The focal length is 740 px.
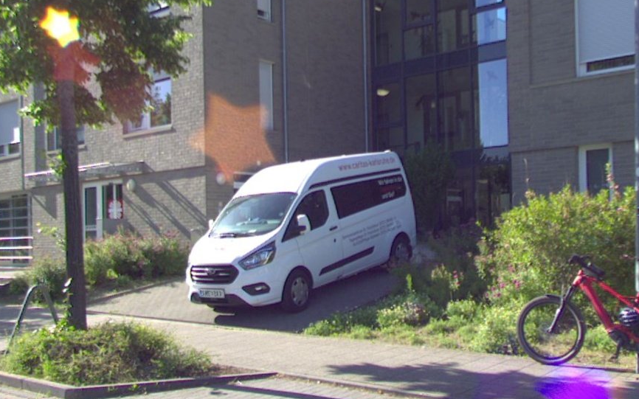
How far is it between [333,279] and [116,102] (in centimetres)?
491

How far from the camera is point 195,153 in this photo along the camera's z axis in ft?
59.4

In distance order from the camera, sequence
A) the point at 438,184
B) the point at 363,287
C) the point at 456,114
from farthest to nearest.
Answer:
the point at 456,114 > the point at 438,184 > the point at 363,287

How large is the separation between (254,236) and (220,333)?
185cm

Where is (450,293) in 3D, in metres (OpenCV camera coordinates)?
(2.01, 1.40, 11.28)

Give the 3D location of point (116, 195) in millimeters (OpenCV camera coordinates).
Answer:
(-5723, -97, 20661)

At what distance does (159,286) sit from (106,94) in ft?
24.8

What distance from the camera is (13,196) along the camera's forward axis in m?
24.9

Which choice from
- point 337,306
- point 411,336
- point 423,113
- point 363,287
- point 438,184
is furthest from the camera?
point 423,113

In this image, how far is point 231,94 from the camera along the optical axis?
1864 centimetres

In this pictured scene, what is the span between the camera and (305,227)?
11.7 metres

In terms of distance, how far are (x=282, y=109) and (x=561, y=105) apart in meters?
8.24

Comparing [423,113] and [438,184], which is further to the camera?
[423,113]

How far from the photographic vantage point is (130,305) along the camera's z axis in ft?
46.5

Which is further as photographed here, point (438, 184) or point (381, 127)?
point (381, 127)

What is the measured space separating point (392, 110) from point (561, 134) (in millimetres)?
10384

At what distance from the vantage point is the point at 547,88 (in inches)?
569

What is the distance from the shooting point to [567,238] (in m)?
10.1

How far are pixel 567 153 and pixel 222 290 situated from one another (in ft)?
23.8

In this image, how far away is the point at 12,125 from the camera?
24.1 metres

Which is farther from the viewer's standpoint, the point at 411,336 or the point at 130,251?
the point at 130,251

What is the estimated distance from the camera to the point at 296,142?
2053cm

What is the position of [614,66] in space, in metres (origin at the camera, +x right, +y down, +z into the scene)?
(5.59, -2.46, 14.15)
